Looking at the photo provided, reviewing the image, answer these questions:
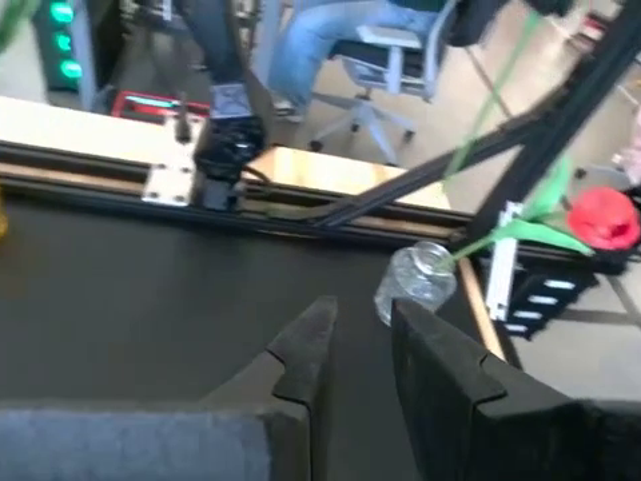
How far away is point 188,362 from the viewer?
1.367ft

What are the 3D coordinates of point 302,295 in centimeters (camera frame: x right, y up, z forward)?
(-2.1, -6.4, 50.3)

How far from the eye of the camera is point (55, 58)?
181.1 cm

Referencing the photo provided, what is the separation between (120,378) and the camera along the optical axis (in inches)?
15.39

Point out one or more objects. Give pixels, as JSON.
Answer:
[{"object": "chair", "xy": [354, 54]}]

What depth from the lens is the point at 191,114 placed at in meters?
0.638

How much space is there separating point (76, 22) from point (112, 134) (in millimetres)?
1075

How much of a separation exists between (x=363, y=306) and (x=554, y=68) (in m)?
4.310

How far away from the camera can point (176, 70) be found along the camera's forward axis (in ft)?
6.581

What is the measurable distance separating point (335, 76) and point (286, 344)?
2.669 meters

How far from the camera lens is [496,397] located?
0.195 ft

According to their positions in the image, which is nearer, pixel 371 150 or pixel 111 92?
pixel 111 92

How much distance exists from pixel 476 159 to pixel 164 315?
0.381 meters

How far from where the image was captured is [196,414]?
0.114 ft

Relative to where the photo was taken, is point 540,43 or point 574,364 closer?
point 574,364

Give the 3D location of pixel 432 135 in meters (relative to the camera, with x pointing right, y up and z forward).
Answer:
(0.652, 0.612, 2.519)

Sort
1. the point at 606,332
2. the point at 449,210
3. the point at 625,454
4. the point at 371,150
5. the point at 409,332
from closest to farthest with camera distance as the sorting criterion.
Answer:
the point at 625,454 → the point at 409,332 → the point at 449,210 → the point at 606,332 → the point at 371,150

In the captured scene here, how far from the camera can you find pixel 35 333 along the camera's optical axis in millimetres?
400
